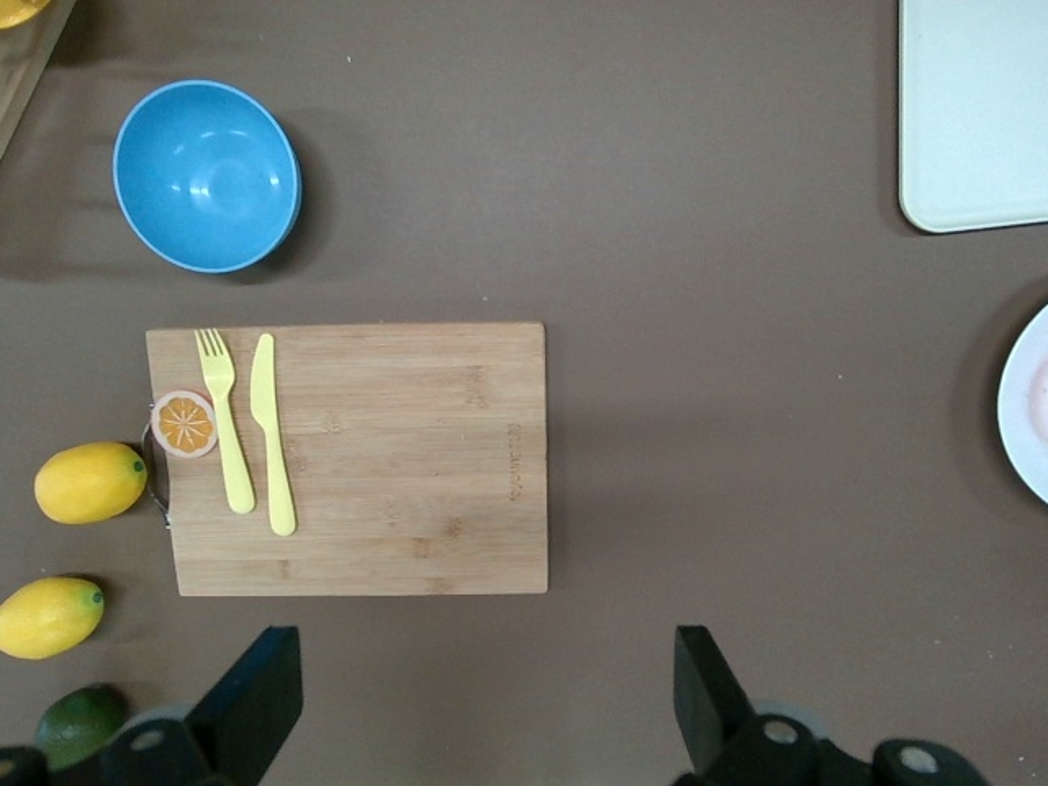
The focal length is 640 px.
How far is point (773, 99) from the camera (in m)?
0.50
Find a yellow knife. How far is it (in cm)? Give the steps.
Pixel: (264, 369)
Edge pixels: (258, 343), (282, 535)
Size in the image = sqrt((282 - 258)^2 + (535 - 343)^2) = 193 px
Real size: about 16.6 cm
Distance = focal length * real size / size in the image = 640 * 16.6 / 193 = 55.0 cm
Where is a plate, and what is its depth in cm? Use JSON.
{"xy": [1024, 380], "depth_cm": 52.8}
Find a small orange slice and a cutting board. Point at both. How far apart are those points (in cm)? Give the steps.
Small orange slice: pixel (184, 429), depth: about 52.9 cm
Cutting board: pixel (413, 424), depth: about 53.2 cm
Gap in the image plane: about 19.2 cm
Depth gap = 53.2 - 52.9 = 0.3 cm
Distance = sqrt(gap in the image plane^2 + depth gap^2) = sqrt(19.2^2 + 0.3^2) = 19.2 cm
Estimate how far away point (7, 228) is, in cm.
51.6
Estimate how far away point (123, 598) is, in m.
0.57
